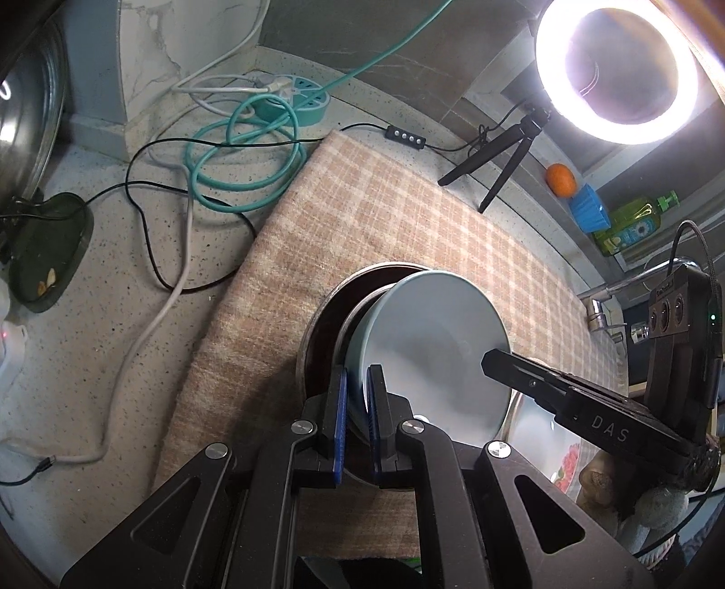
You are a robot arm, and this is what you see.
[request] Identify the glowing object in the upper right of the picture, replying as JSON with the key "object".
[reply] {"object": "ring light"}
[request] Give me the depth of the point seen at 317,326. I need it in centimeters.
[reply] 14.4 centimeters
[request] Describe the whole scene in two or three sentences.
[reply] A black gripper reaches over a speckled countertop where a checked cloth is spread out, with a pale bowl tilted inside a larger dark vessel between its jaws. Cables, including a coiled teal cord, lie to the left, and a lit ring light on a small tripod stands at the back. Another black gripper labelled DAS comes in from the right, near an orange fruit, a blue cup and a green bottle.
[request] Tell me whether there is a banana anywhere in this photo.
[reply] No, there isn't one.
